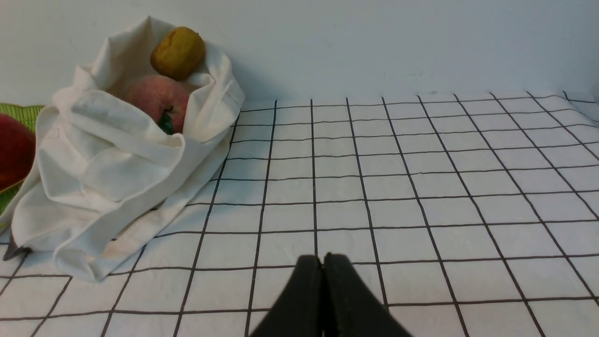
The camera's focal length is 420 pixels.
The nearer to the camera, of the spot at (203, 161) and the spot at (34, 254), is the spot at (34, 254).
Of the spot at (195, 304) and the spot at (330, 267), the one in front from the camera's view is the spot at (330, 267).
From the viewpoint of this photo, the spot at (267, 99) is 60 cm away.
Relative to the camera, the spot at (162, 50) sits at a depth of 49 cm.
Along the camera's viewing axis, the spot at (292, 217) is 39 cm out.
